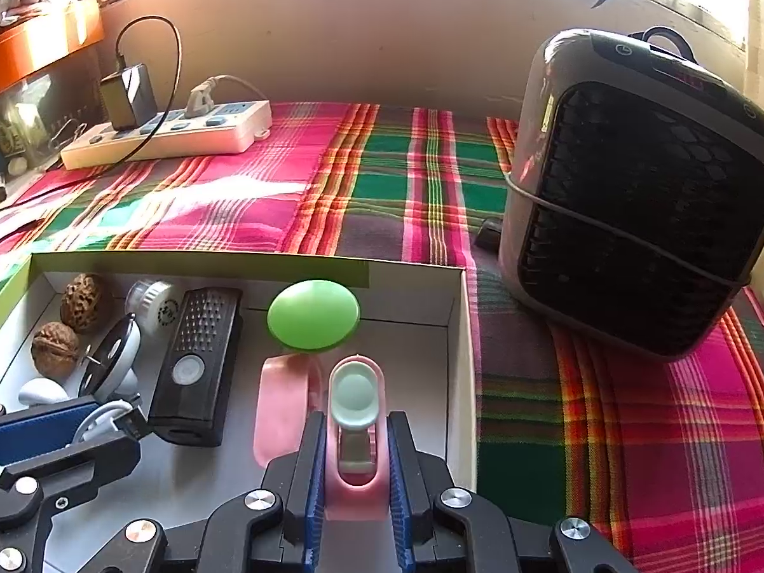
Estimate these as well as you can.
Say which is nearer to the lens: the green dome or the white power strip.
green dome
For my lab report, what is the width of the green dome (cm)? Number only.
3.3
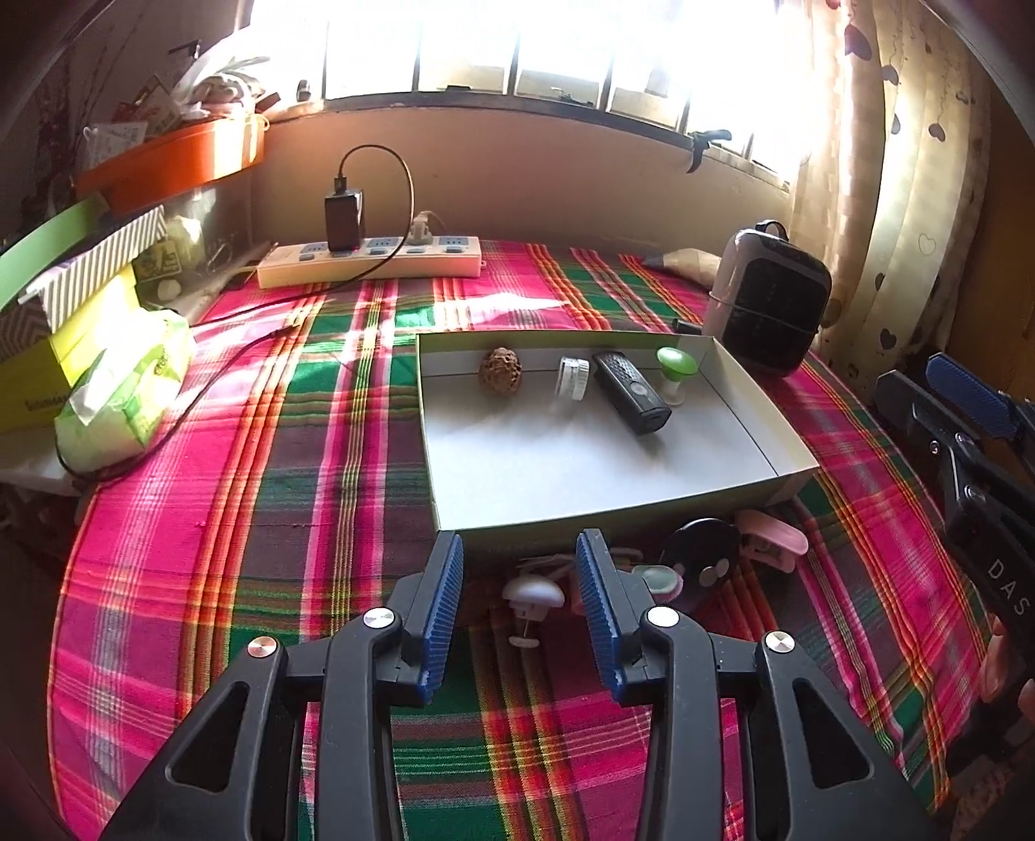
Say which is nearer to the lens: the white pin or the small white reel.
white pin
